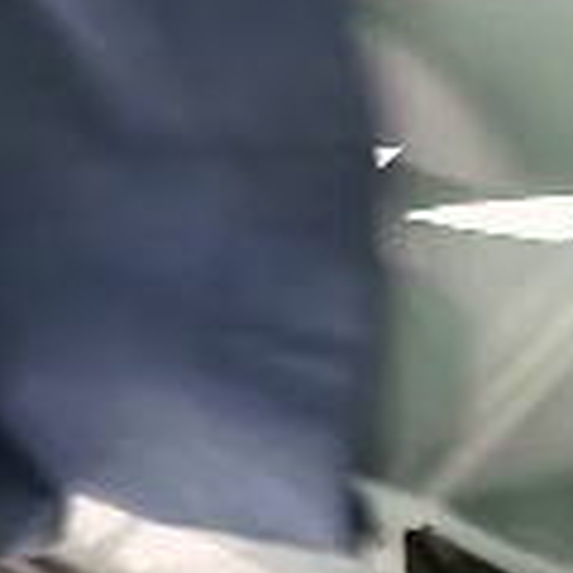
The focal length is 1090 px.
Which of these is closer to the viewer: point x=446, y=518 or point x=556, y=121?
Point x=556, y=121
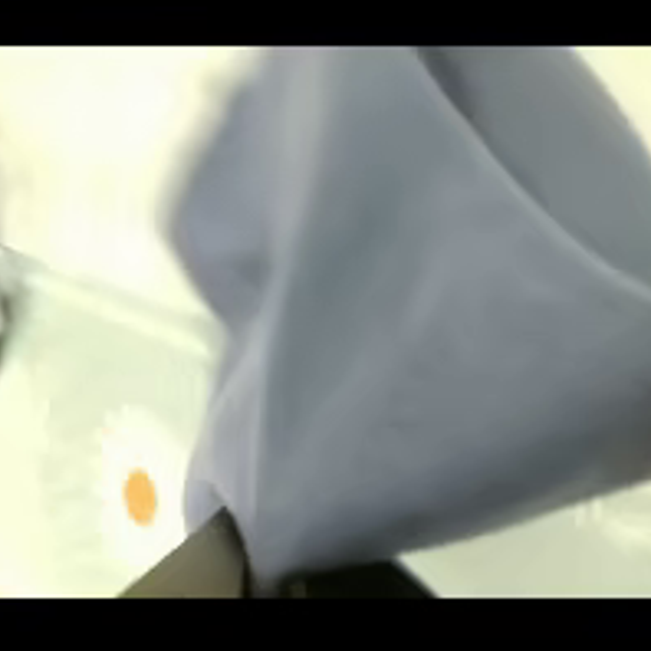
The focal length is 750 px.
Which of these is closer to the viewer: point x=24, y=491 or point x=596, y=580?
Point x=596, y=580
